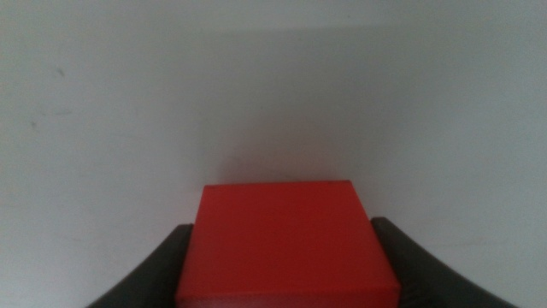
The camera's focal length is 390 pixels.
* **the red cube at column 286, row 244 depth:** 10.4 centimetres
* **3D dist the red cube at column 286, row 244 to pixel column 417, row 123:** 7.0 centimetres
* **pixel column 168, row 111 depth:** 12.5 centimetres
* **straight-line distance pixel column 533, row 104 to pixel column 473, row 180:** 3.4 centimetres
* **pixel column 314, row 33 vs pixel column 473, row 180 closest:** pixel column 314, row 33
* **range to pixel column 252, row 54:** 12.6 centimetres
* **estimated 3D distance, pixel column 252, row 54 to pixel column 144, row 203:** 6.3 centimetres
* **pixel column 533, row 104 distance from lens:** 14.2 centimetres
